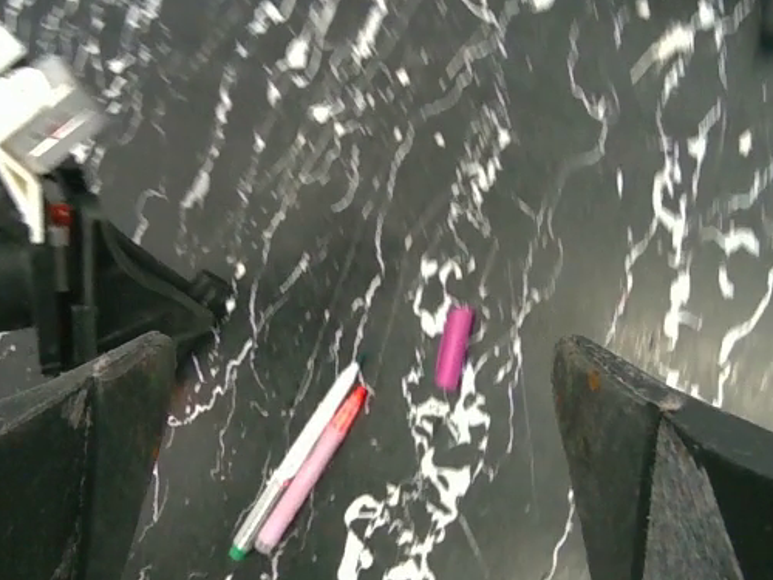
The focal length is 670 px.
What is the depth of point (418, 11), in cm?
40.3
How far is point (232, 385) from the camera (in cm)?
40.3
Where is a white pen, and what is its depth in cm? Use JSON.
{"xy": [347, 379], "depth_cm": 36.8}
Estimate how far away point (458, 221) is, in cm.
36.6
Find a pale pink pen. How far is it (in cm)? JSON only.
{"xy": [337, 429], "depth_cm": 36.1}
